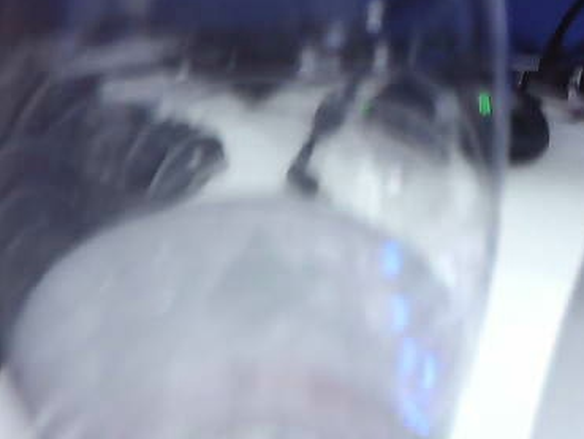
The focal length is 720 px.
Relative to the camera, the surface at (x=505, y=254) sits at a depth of 33.1 centimeters.
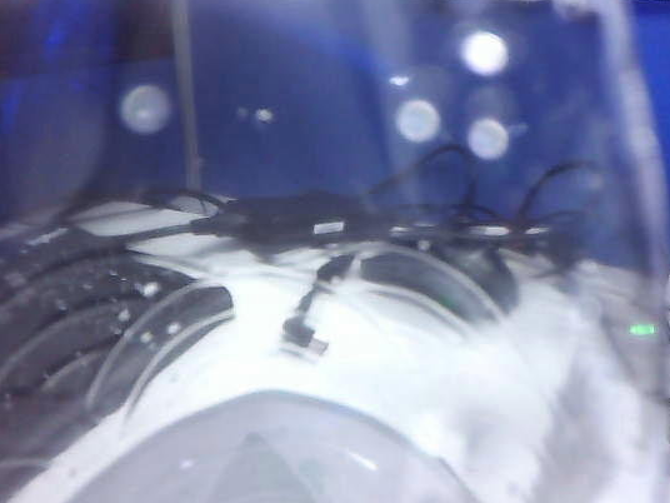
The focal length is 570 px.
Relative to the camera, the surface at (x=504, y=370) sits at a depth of 30.1 centimeters.
